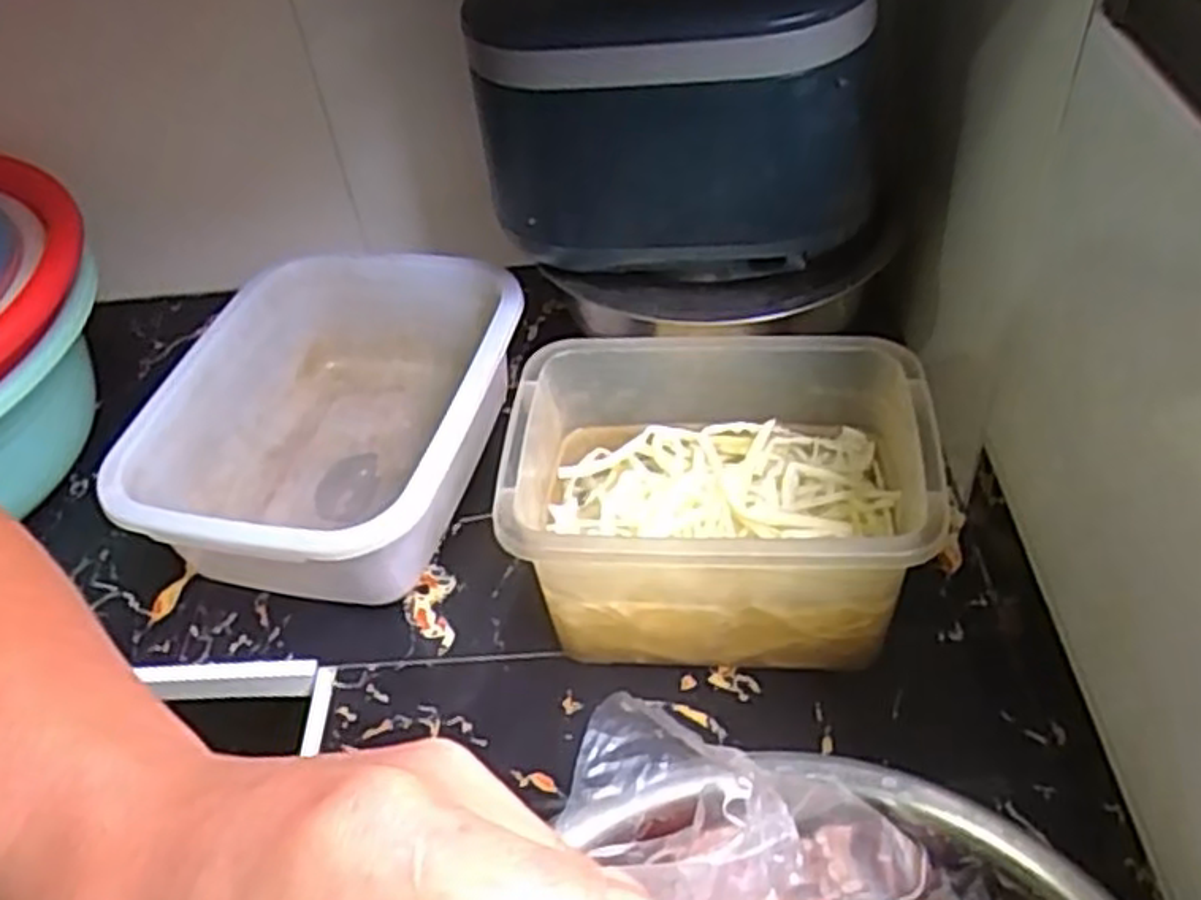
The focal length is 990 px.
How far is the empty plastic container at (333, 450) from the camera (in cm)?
77.8
